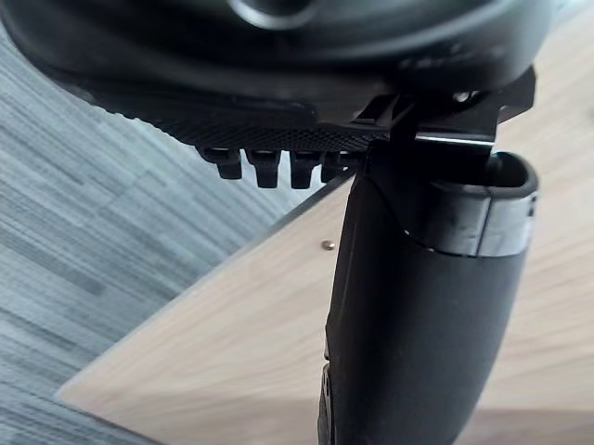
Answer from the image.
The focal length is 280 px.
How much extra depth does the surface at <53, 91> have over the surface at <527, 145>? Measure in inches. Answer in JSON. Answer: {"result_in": 23.4}
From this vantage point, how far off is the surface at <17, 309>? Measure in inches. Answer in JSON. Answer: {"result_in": 21.5}
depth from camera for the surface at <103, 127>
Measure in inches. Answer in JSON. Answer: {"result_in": 32.9}
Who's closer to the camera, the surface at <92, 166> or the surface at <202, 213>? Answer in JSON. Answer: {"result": "surface at <92, 166>"}
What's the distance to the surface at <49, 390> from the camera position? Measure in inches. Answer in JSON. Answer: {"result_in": 20.9}
